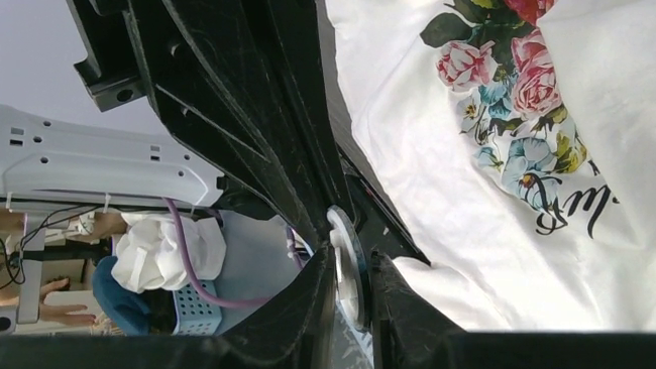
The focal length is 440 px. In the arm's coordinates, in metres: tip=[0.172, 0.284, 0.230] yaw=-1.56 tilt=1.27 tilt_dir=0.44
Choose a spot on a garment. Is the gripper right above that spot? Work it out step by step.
Garment: at (580, 170)
Spot straight below the gripper: (615, 268)
Gap right in the image ≈ -0.014 m
Gap up in the image ≈ 0.065 m
Image right, in the arm's axes = (cos(yaw), sin(yaw)) = (cos(-1.56), sin(-1.56)) = (0.011, -1.000)
Image up, in the arm's axes = (-sin(yaw), cos(yaw)) = (1.000, 0.011)
Move = gap right × image right + gap up × image up = -0.014 × (0.011, -1.000) + 0.065 × (1.000, 0.011) = (0.065, 0.015) m
Target = tip + move = (0.172, 0.284) + (0.065, 0.015) = (0.237, 0.299) m
Distance to move = √(0.065² + 0.015²) = 0.067 m
Lined up (within 0.02 m)? 0.067 ≥ 0.02, so no
